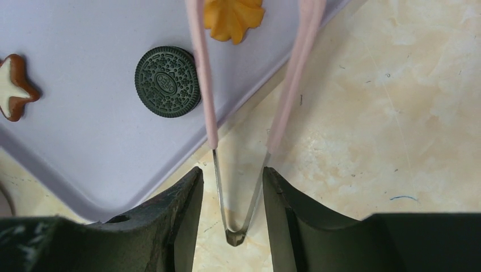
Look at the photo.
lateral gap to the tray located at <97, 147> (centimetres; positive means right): -11.0
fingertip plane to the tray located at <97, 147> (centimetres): 3.9
